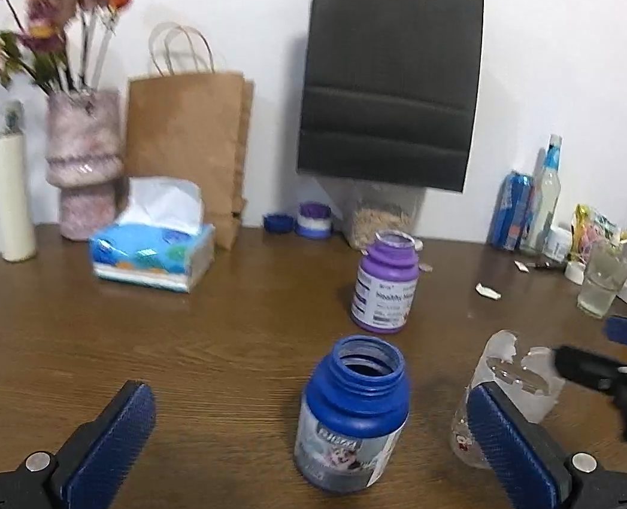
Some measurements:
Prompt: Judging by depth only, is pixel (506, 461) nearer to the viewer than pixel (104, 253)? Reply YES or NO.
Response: YES

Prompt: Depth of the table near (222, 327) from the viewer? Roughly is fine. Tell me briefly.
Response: Approximately 36 cm.

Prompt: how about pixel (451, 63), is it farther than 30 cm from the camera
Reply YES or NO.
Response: YES

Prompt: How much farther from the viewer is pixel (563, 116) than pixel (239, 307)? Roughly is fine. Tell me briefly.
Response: Around 22 cm, I think.

